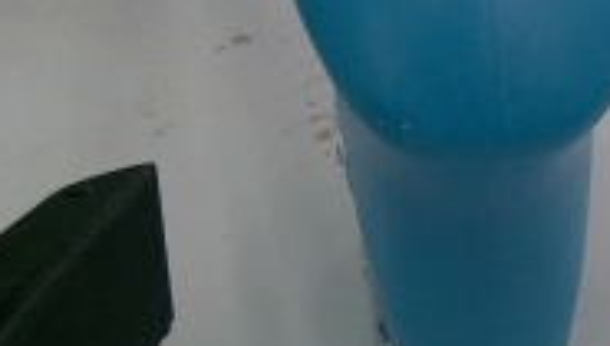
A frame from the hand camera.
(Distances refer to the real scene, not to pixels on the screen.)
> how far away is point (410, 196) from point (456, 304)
30 mm.
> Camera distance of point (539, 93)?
86 mm.
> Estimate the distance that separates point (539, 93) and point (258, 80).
237 mm.
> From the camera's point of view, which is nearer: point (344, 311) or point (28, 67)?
Point (344, 311).
